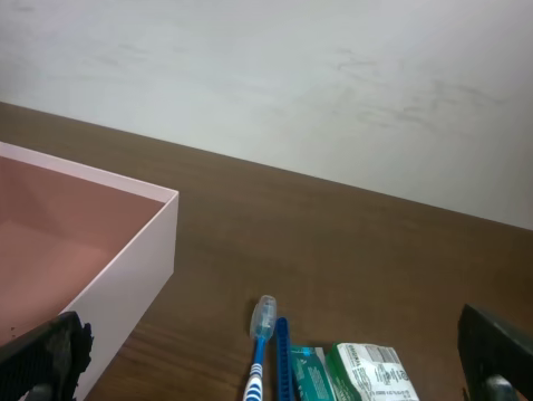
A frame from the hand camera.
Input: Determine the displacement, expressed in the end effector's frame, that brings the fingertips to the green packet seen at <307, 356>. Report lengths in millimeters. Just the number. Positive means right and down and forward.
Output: (39, 167, 142)
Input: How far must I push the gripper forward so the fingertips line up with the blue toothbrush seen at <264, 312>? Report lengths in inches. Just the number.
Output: 6.7
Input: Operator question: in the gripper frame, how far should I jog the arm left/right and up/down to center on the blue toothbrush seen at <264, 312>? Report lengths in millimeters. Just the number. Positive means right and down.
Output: (5, 147)
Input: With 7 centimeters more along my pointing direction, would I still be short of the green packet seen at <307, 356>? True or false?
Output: true
